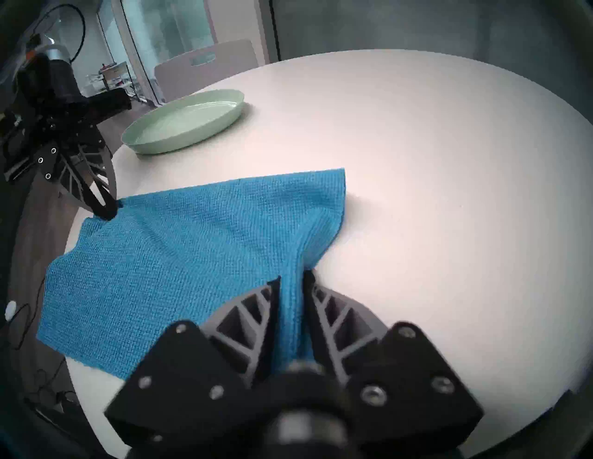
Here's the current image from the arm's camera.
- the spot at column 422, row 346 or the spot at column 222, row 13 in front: the spot at column 422, row 346
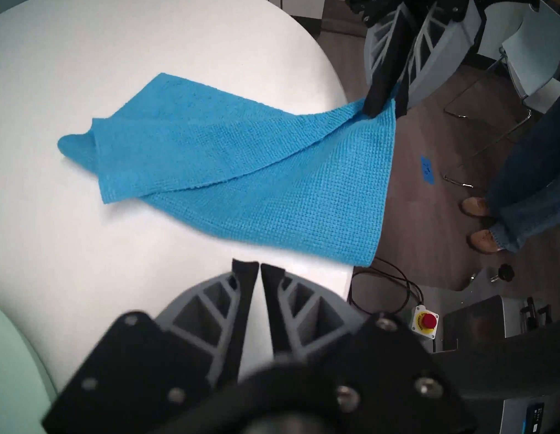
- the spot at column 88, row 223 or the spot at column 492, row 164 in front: the spot at column 88, row 223
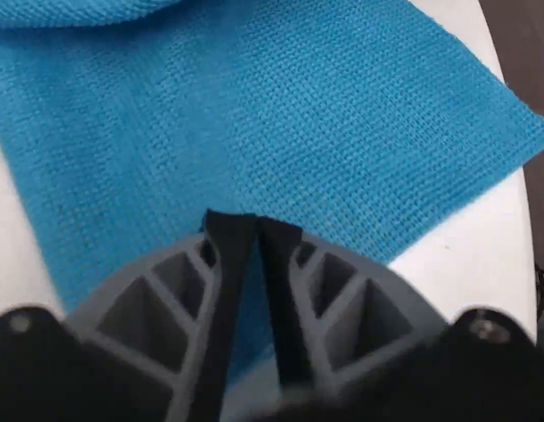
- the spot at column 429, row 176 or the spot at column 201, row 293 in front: the spot at column 201, row 293
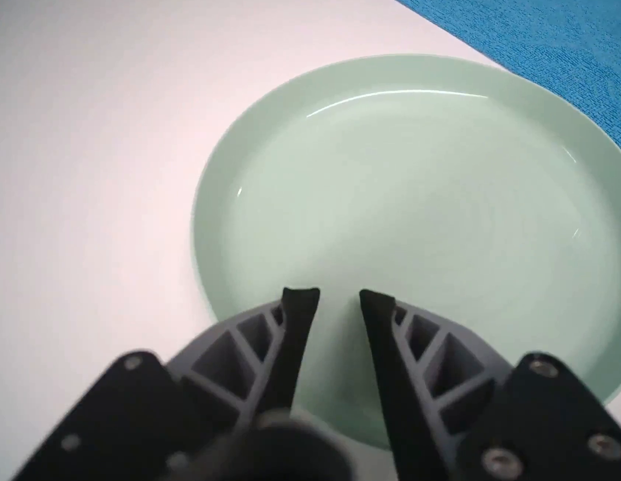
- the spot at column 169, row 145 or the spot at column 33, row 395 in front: the spot at column 33, row 395
